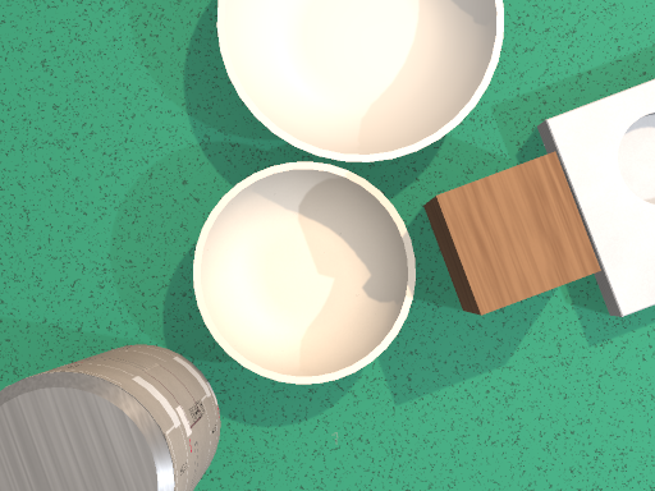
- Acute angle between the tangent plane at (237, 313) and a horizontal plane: 45°
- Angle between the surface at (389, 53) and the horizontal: 0°
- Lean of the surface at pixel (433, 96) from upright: 51°
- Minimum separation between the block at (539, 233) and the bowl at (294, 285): 12 mm
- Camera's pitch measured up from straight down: 2°
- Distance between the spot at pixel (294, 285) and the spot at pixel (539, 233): 104 mm
